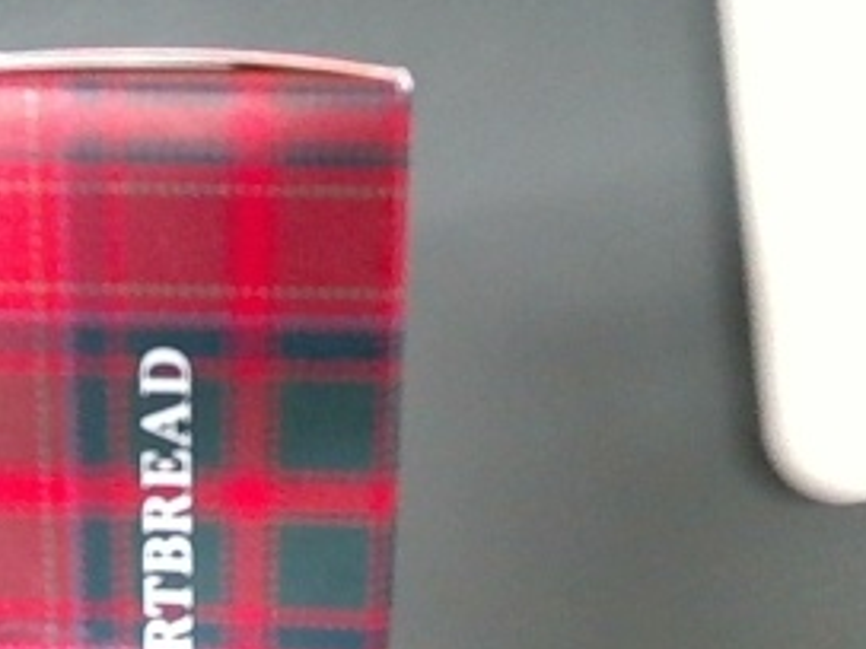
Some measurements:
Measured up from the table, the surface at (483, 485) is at 0.0cm.
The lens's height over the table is 45.4cm.
